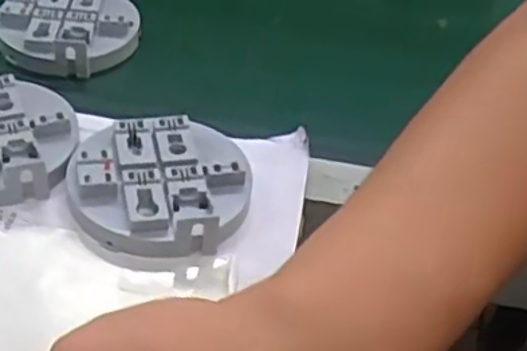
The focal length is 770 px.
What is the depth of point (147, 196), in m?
0.417
